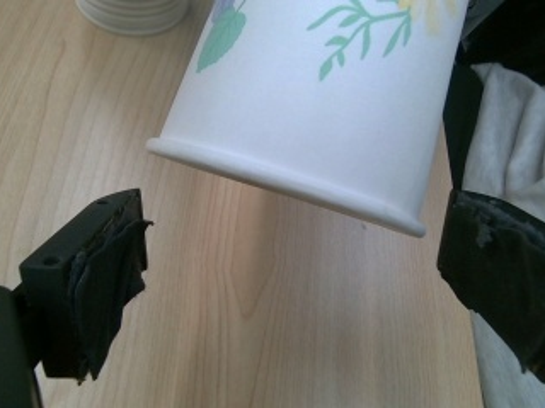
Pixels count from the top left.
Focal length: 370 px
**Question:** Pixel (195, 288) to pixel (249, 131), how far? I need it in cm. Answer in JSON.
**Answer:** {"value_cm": 12.3}

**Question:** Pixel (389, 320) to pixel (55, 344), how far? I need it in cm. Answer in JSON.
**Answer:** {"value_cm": 16.8}

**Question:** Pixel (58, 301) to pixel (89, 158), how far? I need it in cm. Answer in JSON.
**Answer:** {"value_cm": 14.9}

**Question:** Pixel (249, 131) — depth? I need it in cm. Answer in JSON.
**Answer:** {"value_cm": 7.5}

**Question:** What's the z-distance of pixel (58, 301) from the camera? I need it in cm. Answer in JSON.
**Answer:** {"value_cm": 6.3}

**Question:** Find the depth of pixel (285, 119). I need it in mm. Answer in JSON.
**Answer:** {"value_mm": 74}

